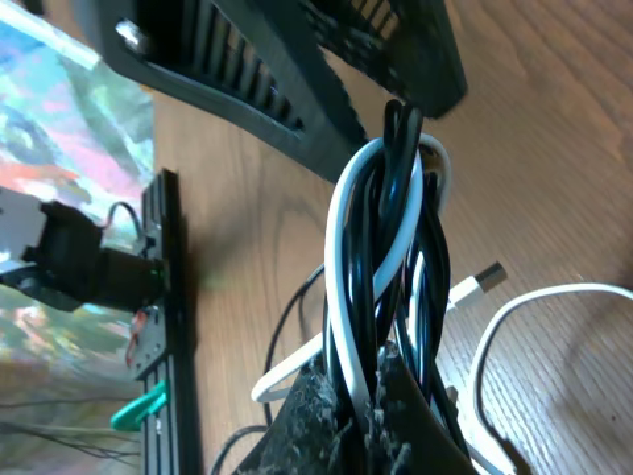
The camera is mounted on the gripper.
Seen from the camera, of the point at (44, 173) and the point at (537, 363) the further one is the point at (44, 173).
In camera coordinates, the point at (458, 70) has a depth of 11.4 cm.
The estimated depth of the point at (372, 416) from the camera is 7.2 cm.
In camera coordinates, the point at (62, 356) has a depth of 148.8 cm.
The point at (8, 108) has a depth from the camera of 88.7 cm.
